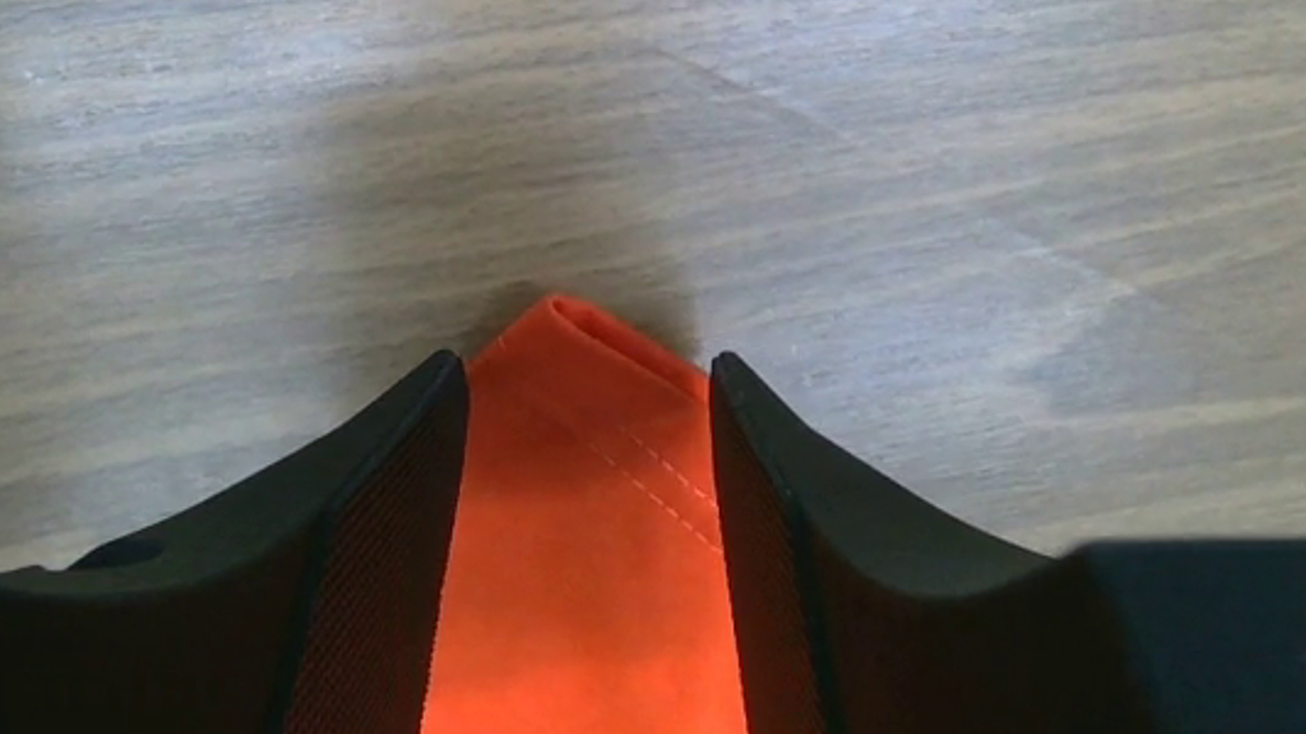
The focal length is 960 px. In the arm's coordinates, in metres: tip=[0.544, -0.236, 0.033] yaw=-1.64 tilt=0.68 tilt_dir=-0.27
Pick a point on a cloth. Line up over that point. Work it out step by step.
Cloth: pixel (585, 683)
Where the gripper would land: (579, 368)
Error right in the image ≈ 0.001 m
Error up in the image ≈ -0.062 m
Image right, in the arm's axes = (cos(yaw), sin(yaw)) = (cos(-1.64), sin(-1.64)) = (-0.069, -0.998)
Image up, in the arm's axes = (-sin(yaw), cos(yaw)) = (0.998, -0.069)
Move = error right · image right + error up · image up = 0.001 · (-0.069, -0.998) + (-0.062) · (0.998, -0.069) = (-0.062, 0.003) m
New position = tip + move = (0.544, -0.236) + (-0.062, 0.003) = (0.482, -0.233) m
Distance to move = √((-0.062)² + 0.003²) = 0.062 m
Lined up already (within 0.02 m)? 0.062 ≥ 0.02, so no
